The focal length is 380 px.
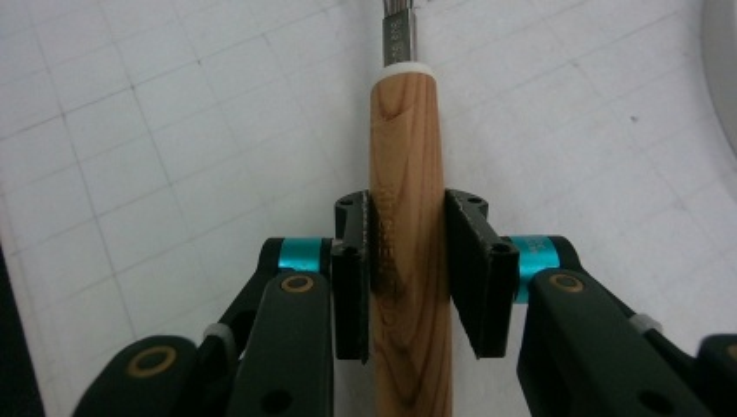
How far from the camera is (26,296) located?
0.109 metres

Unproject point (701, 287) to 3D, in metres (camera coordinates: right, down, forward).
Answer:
(0.101, 0.024, 0.113)

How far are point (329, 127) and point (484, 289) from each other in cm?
7.8

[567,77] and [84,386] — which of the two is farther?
[567,77]

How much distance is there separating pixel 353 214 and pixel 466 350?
0.182ft

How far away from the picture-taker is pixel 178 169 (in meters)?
0.121

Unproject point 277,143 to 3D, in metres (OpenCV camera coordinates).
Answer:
(-0.030, -0.021, 0.124)

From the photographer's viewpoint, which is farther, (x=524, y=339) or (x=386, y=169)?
(x=386, y=169)

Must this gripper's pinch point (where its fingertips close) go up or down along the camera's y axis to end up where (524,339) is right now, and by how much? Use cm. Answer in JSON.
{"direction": "down", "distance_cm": 1.8}

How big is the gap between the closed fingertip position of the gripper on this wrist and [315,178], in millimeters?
31

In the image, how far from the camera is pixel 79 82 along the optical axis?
0.422 feet

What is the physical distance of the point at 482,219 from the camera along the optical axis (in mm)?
78

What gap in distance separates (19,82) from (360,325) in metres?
0.146

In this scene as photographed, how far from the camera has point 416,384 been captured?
78 mm

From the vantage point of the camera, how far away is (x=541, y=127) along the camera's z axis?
0.127m

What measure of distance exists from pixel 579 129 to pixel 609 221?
32mm

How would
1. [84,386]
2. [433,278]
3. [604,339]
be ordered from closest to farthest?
1. [604,339]
2. [433,278]
3. [84,386]

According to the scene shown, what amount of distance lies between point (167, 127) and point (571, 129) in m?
0.135

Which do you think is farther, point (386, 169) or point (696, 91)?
point (696, 91)

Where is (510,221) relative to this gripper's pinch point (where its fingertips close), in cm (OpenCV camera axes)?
(3.6, -0.2, 0.6)

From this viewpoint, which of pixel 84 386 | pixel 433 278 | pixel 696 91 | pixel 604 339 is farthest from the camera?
pixel 696 91

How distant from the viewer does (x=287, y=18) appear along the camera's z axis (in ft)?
0.451

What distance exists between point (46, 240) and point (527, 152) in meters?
0.154

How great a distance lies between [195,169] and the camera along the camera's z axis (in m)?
0.121

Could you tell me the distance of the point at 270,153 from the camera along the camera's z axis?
0.404 ft

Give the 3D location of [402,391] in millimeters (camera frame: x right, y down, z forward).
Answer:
(7, 38, 78)

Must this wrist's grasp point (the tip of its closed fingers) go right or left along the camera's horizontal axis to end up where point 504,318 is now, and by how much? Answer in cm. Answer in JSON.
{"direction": "right", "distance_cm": 1.7}
